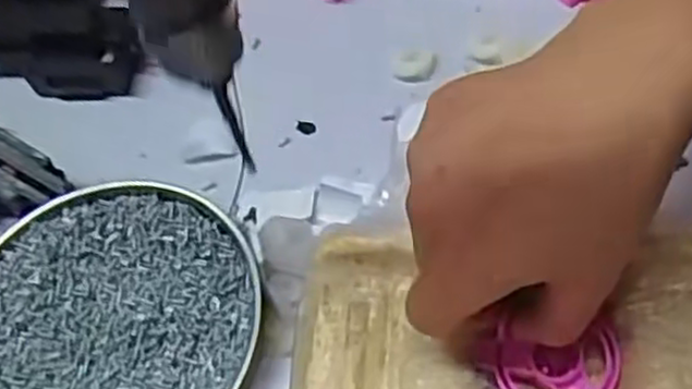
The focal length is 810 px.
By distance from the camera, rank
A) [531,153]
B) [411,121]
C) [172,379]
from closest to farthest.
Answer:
[531,153]
[172,379]
[411,121]

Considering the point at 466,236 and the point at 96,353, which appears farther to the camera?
the point at 96,353

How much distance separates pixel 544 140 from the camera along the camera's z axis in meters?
0.24

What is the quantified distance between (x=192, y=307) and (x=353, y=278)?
0.07 meters

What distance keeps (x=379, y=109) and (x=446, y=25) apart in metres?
0.06

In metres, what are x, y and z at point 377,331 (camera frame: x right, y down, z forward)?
(0.013, 0.055, 0.325)

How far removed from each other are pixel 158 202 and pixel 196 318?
0.191ft

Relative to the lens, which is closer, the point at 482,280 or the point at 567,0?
the point at 482,280

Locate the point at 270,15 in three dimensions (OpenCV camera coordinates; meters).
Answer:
(-0.041, -0.098, 0.450)

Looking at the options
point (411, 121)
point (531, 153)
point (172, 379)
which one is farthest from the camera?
point (411, 121)

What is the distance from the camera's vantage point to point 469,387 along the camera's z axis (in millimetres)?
310

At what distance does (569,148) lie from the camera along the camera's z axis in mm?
241

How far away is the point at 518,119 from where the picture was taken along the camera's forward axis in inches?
9.95

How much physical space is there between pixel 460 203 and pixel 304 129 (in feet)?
0.56

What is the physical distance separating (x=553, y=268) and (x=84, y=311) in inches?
8.45

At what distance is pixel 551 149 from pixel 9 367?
25.0 cm

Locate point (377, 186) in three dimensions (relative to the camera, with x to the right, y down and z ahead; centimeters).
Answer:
(1.5, -0.4, 38.5)

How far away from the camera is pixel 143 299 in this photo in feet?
1.21

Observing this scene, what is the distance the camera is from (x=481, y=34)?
0.42 meters

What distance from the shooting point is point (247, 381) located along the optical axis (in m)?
0.34

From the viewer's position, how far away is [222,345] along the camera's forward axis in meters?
0.35

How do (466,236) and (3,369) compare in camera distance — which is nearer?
(466,236)

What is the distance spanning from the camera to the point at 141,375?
0.35m
